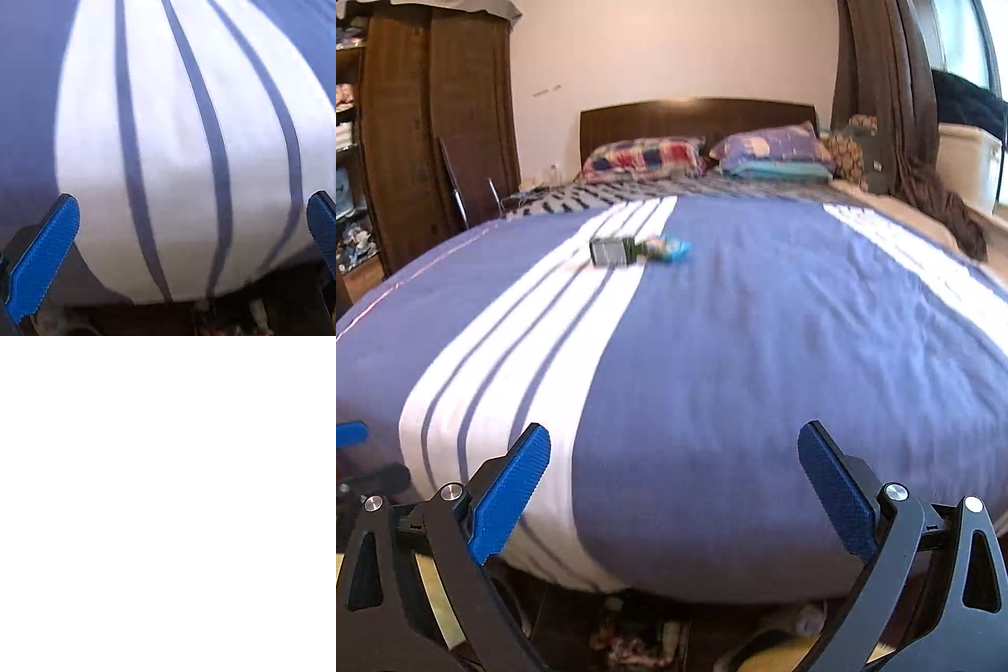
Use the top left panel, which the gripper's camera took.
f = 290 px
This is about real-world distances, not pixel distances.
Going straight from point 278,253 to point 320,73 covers 0.156 m.
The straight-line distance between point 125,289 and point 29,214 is 0.108 m.
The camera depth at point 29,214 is 0.170 m.
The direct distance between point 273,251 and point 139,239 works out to 0.113 m.
